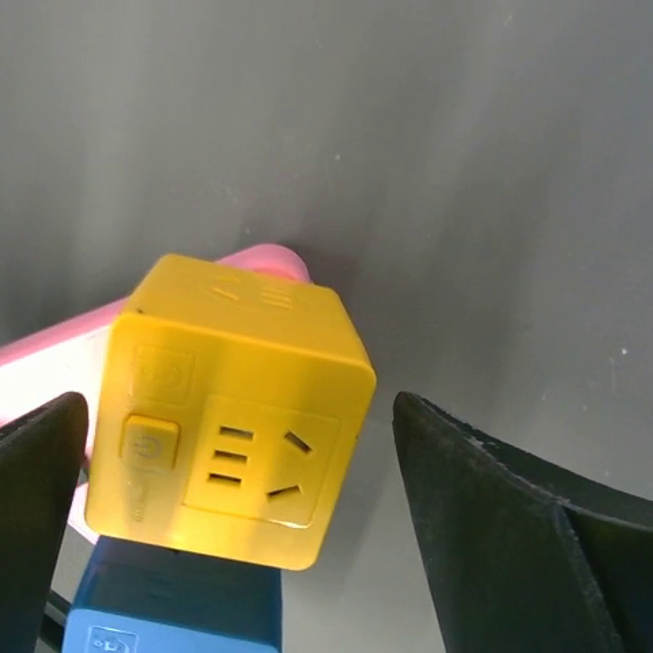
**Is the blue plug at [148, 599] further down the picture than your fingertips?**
Yes.

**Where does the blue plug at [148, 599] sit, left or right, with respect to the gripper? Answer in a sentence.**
Relative to the gripper, the blue plug at [148, 599] is on the left.

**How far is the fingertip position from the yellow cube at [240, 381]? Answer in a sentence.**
The distance from the fingertips to the yellow cube at [240, 381] is 4.2 cm.

